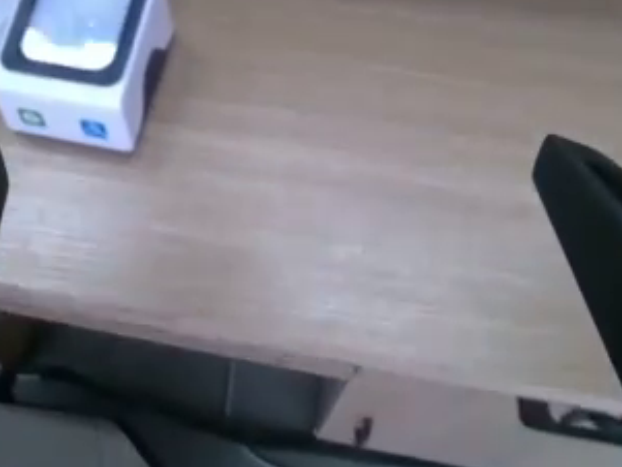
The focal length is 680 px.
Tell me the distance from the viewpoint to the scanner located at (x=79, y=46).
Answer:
414 mm.
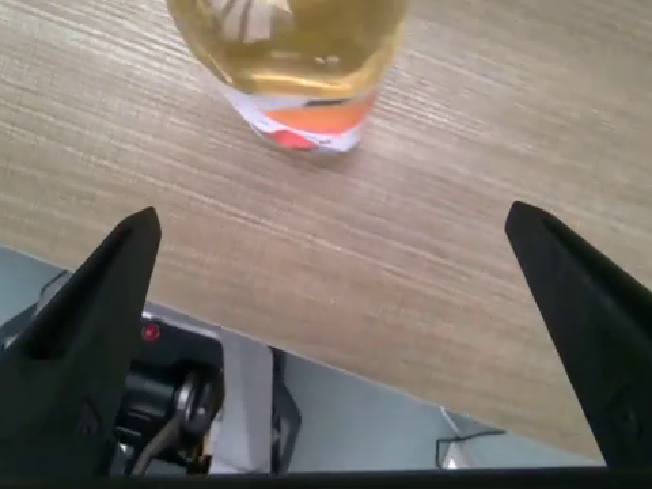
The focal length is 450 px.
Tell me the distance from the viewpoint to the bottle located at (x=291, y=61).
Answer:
103 mm.
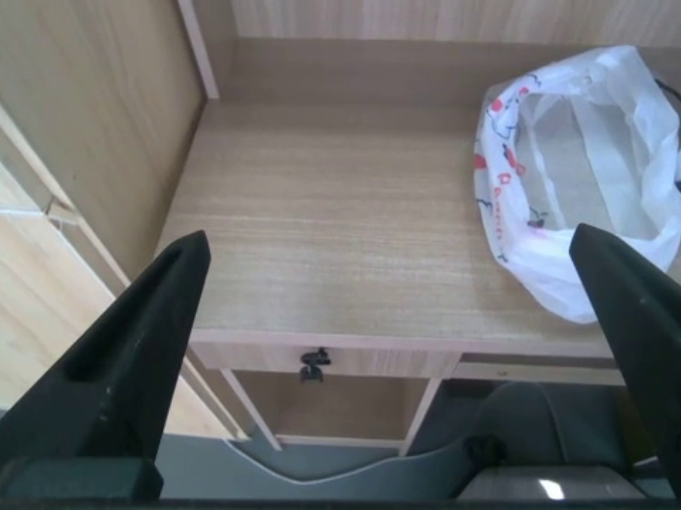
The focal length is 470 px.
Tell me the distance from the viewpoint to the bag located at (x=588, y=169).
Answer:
543 mm.
